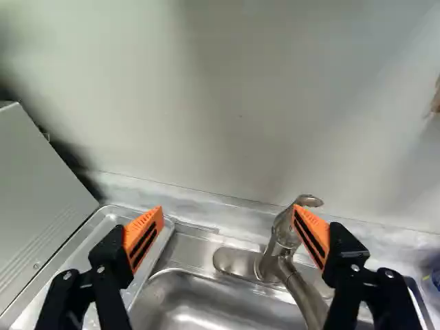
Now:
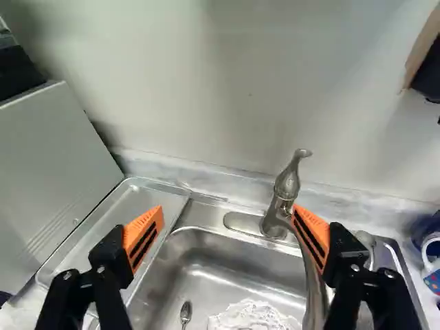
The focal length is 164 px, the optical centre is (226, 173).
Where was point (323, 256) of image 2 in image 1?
on the gripper
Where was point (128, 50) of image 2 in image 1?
[92, 64]
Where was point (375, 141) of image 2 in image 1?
[392, 171]
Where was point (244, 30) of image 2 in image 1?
[229, 39]
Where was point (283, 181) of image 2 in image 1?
[283, 225]
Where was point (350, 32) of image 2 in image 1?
[366, 41]
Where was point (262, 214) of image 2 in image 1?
[258, 249]
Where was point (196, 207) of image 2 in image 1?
[181, 241]
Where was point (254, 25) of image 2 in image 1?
[242, 32]
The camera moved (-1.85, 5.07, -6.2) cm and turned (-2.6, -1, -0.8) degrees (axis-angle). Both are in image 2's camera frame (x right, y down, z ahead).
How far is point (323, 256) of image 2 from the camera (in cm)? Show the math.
Same point in image 1: it moves with the camera, so can't triangulate
Depth by eye ≈ 12.2 cm
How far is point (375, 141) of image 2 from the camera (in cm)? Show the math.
Same point in image 1: (392, 171)
Lens distortion: small
Without the rotation = (392, 171) rotated by (2.6, 1, 0.8) degrees = (398, 166)
Disparity in y = 166 - 141 = 25 px
Pixels from centre = 166 - 173 = -7 px
Depth = (focal length · move down - pixels from centre · move ahead) / disparity = (164 · 5.07 - (-7) · (-6.2)) / 25 = (831.48 - 43.4) / 25 = 788.08 / 25 = 31.5 cm
